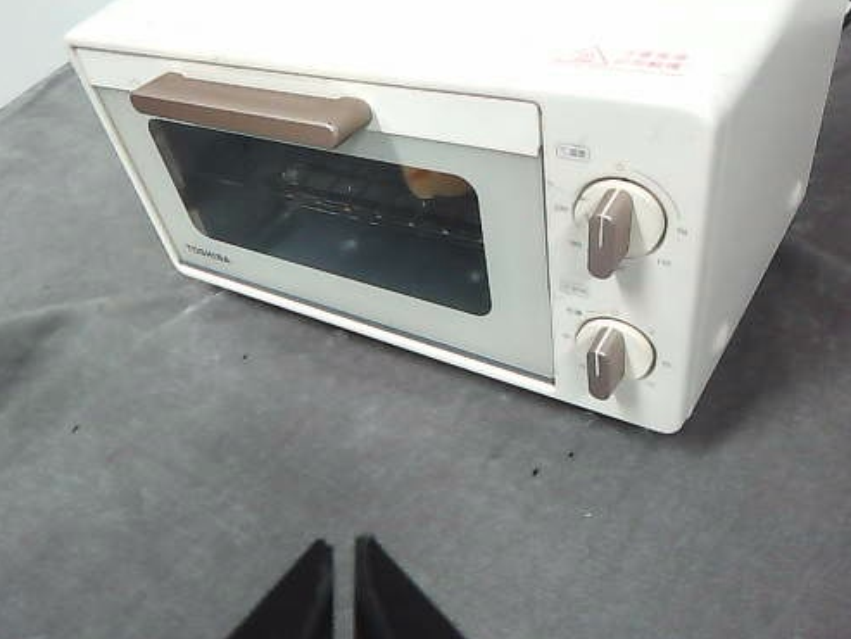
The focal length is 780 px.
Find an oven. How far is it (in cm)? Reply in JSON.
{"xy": [465, 158], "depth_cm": 33.9}
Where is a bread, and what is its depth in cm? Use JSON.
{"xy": [430, 183], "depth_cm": 37.0}
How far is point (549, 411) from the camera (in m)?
0.44
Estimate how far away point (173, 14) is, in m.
0.43
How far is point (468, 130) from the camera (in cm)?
32.5
